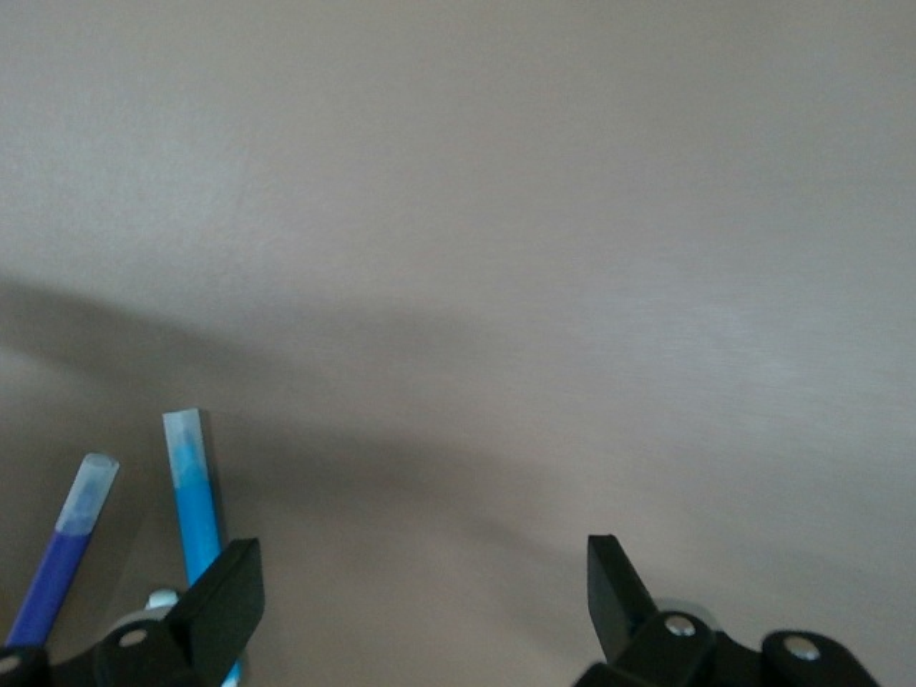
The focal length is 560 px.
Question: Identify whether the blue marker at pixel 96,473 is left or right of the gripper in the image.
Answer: Left

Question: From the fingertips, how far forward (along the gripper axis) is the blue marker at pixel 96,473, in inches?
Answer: 3.5 in

